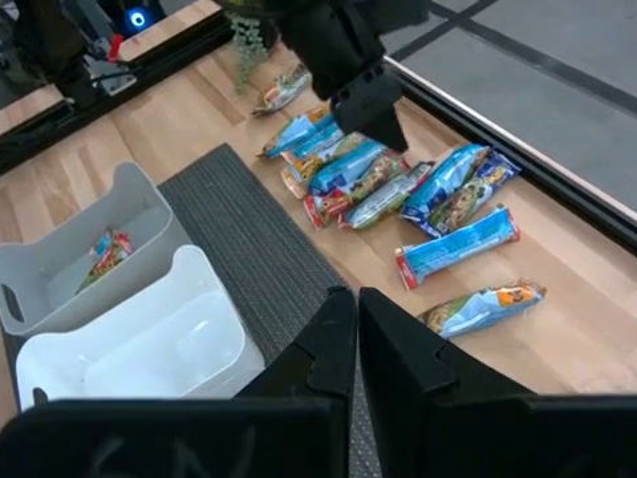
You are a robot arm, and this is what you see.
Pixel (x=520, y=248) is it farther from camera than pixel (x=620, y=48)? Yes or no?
no
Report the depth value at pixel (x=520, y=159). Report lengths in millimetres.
475mm
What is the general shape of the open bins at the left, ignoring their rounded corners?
Roughly rectangular
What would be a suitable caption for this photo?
A robot workspace with colourful wrapped snacks scattered on a wooden table beside two plastic bins.
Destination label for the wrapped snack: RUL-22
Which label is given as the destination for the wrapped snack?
RUL-22
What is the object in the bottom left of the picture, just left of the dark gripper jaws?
It is an empty white plastic bin.
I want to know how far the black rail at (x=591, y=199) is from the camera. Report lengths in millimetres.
433mm
